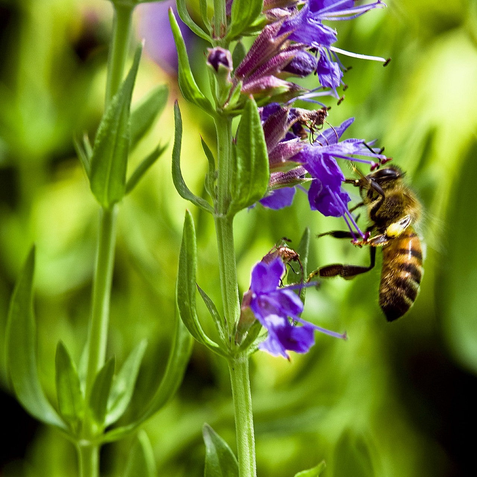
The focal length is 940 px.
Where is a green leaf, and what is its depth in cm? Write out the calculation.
Position in the image: (26, 350)
Endpoints: (31, 250), (35, 417)
Span in the image = sqrt((35 - 31)^2 + (417 - 250)^2) = 167 px
True span ≈ 2.1 cm
Depth = focal length * true span / span in the image = 940 * 2.1 / 167 = 11.8 cm
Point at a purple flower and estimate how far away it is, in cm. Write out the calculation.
Position in the image: (331, 171)
Endpoints: (329, 215), (343, 122)
Span in the image = sqrt((343 - 329)^2 + (215 - 122)^2) = 94 px
True span ≈ 1.1 cm
Depth = focal length * true span / span in the image = 940 * 1.1 / 94 = 11.0 cm
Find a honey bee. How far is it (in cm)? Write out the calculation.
Position in the image: (388, 237)
Endpoints: (383, 169), (391, 320)
Span in the image = sqrt((391 - 383)^2 + (320 - 169)^2) = 151 px
True span ≈ 2.1 cm
Depth = focal length * true span / span in the image = 940 * 2.1 / 151 = 13.1 cm
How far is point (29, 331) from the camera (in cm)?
11.8
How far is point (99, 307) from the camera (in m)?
0.12
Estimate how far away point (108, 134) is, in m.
0.11
